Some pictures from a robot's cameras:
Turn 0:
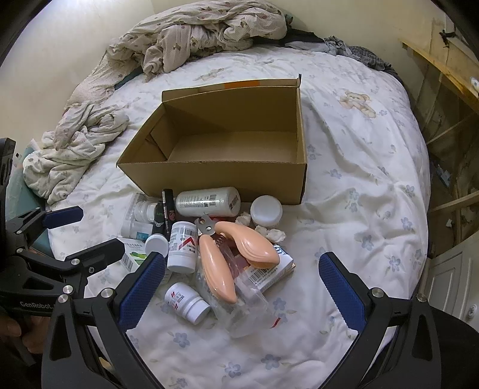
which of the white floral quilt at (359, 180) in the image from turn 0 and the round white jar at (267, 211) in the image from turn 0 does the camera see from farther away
white floral quilt
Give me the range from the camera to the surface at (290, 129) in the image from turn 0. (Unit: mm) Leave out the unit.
335
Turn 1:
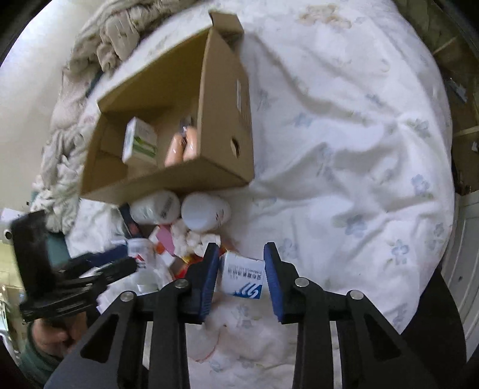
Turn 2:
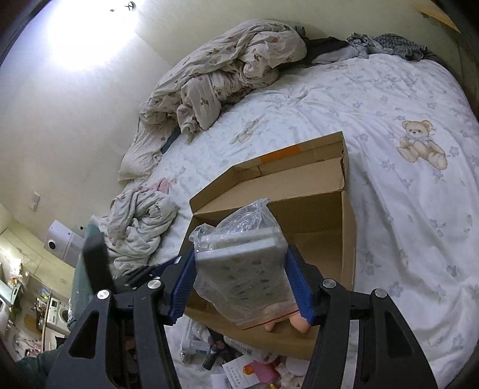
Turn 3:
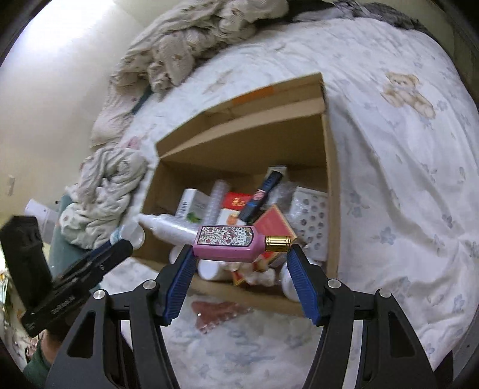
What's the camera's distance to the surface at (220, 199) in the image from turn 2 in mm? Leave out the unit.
381
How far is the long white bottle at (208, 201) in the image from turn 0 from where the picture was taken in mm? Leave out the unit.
227
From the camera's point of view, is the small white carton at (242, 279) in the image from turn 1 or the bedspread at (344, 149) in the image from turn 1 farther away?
bedspread
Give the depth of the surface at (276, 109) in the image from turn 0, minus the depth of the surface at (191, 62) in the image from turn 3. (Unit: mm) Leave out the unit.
-441
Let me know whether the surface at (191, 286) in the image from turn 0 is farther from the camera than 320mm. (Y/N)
N
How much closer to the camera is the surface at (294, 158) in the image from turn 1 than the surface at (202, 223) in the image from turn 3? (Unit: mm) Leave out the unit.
111
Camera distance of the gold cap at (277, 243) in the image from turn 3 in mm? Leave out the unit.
115
